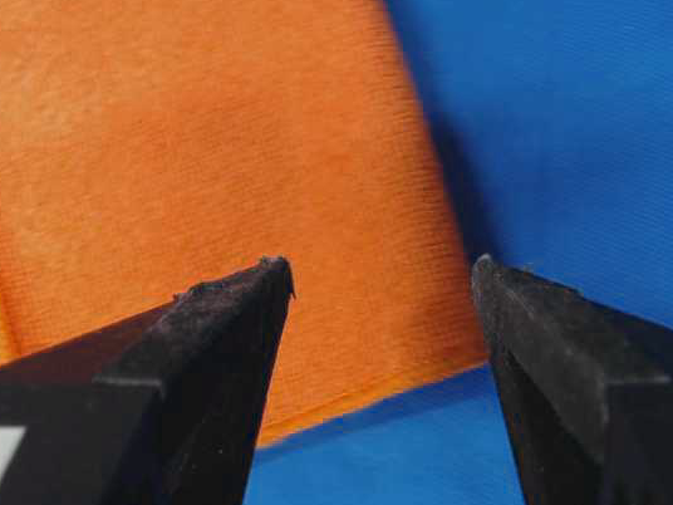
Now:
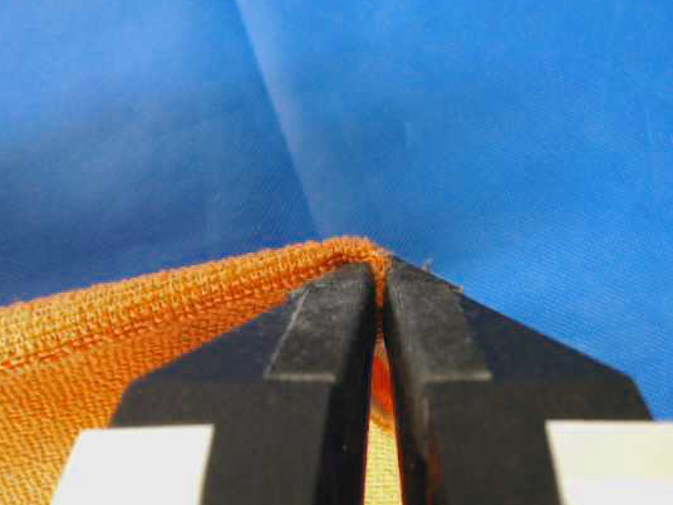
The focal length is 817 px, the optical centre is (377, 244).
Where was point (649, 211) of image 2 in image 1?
out of view
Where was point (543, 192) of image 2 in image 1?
out of view
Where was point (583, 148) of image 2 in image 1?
out of view
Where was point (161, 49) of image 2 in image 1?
out of view
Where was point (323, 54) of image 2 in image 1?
out of view
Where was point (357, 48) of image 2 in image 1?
out of view
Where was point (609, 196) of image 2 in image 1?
out of view
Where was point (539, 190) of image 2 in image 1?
out of view
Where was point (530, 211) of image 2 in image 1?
out of view
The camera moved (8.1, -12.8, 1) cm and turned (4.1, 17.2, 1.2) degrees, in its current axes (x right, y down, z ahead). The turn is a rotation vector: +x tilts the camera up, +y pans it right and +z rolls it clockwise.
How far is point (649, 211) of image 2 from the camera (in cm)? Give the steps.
Same point in image 1: out of view, so can't triangulate
Depth: about 27.8 cm
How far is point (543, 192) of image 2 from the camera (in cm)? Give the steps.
Same point in image 1: out of view, so can't triangulate
Depth: about 27.4 cm
